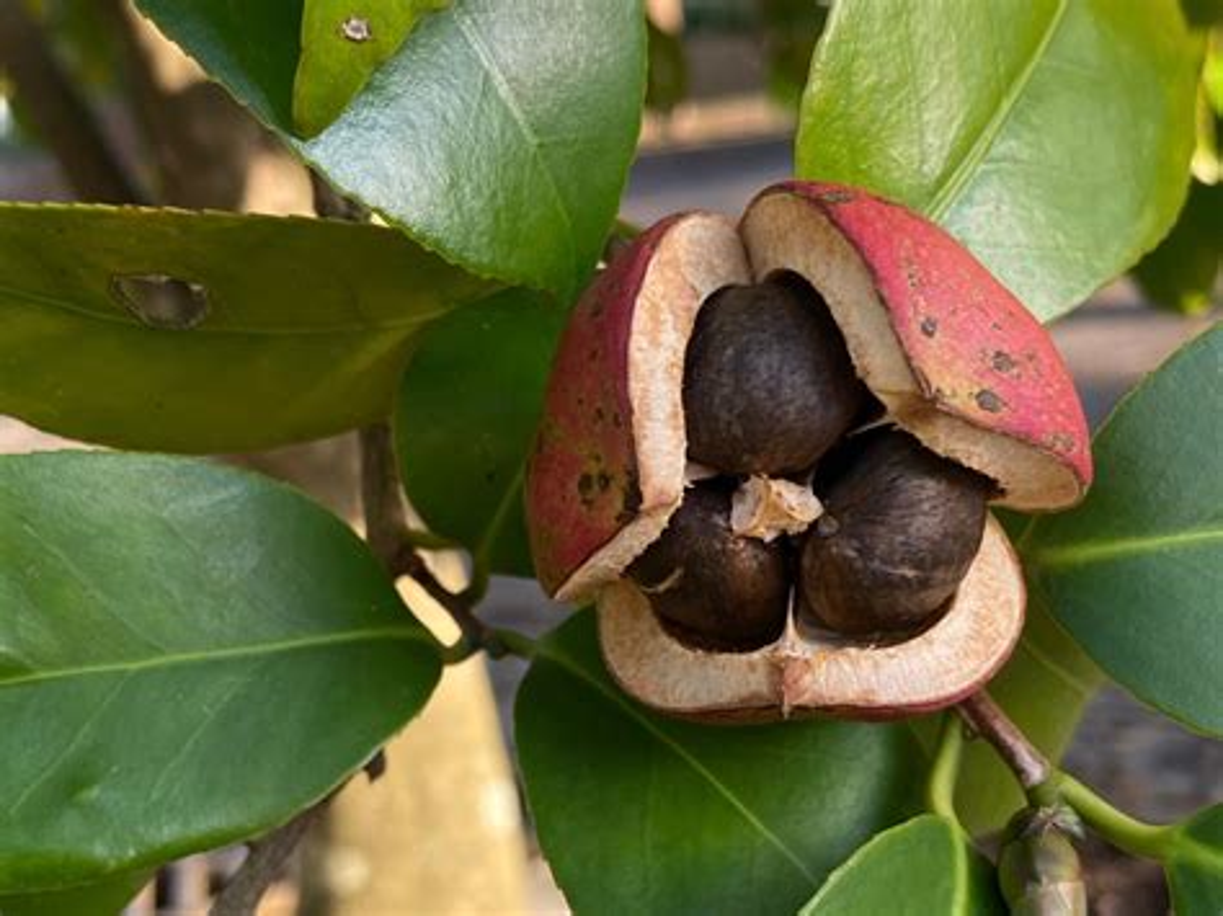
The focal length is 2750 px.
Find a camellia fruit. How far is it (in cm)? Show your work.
Pixel: (801, 463)
Edge pixels: (599, 628), (1007, 292)
Apparent size = √((1007 - 599)² + (628 - 292)²) = 529 px
Real size ≈ 4.3 cm
Distance from the camera = focal length · real size / apparent size = 2750 · 4.3 / 529 = 22.4 cm
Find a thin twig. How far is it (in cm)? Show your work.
Pixel: (403, 548)
Edge pixels: (362, 429), (473, 651)
Apparent size = √((473 - 362)² + (651 - 429)²) = 248 px
Real size ≈ 2.6 cm
Distance from the camera = focal length · real size / apparent size = 2750 · 2.6 / 248 = 28.8 cm
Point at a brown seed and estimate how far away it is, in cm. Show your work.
Pixel: (891, 537)
Edge pixels: (832, 628), (943, 458)
Apparent size = √((943 - 832)² + (628 - 458)²) = 203 px
Real size ≈ 1.6 cm
Distance from the camera = focal length · real size / apparent size = 2750 · 1.6 / 203 = 21.7 cm
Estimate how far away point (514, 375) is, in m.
0.26
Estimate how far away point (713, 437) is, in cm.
22.1
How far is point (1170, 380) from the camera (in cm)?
24.4
